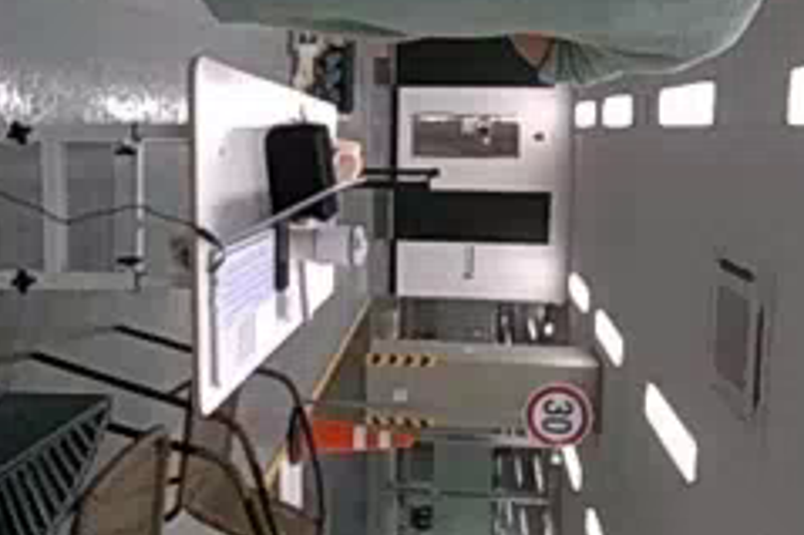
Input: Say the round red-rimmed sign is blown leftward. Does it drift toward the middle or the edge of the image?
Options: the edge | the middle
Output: the middle
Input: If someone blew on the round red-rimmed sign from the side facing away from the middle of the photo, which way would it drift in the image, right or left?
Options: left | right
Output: left
